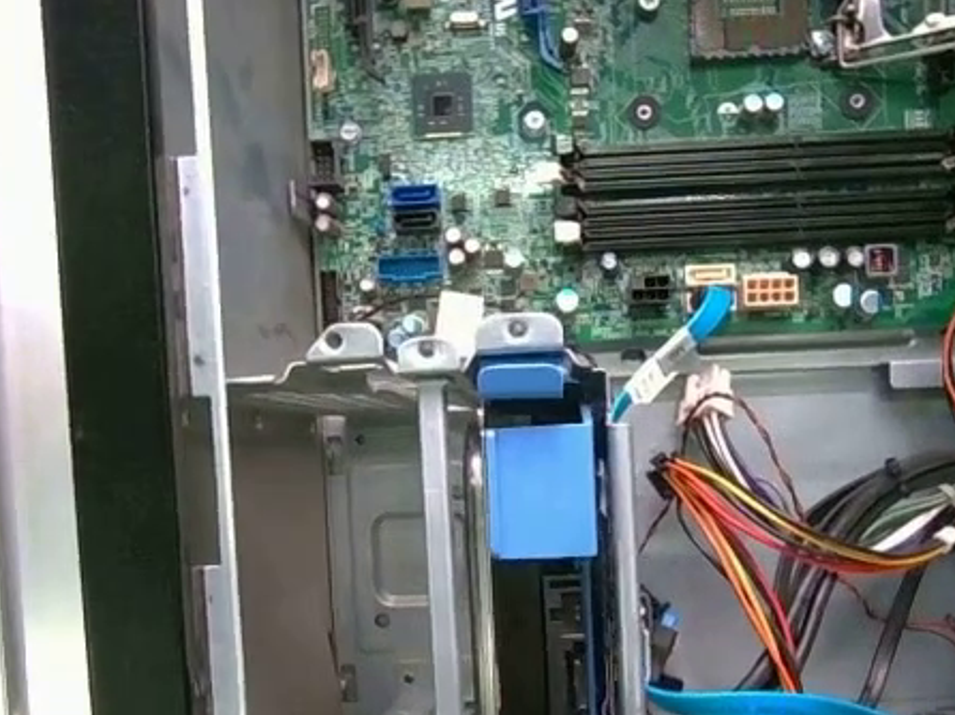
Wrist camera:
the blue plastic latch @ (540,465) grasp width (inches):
0.9
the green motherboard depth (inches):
12.0
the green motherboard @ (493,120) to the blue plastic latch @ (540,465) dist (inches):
7.4
